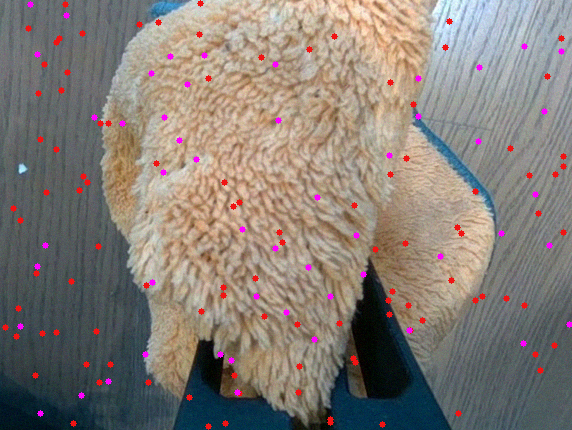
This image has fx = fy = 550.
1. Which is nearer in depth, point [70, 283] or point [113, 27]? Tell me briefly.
Point [113, 27].
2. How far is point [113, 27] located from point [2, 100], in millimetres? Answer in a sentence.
I get 102 millimetres.
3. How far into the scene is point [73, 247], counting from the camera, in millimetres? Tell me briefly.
Approximately 446 millimetres.
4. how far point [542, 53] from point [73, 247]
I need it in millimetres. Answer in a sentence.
The distance is about 386 millimetres.
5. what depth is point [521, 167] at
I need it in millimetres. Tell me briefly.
Close to 434 millimetres.
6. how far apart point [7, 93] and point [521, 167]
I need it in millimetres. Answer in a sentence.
It's about 392 millimetres.
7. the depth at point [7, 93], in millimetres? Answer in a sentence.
Point [7, 93] sits about 397 millimetres away.
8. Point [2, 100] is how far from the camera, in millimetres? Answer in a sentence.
The depth is 398 millimetres.
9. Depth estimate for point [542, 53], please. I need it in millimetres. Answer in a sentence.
I'd say 404 millimetres.
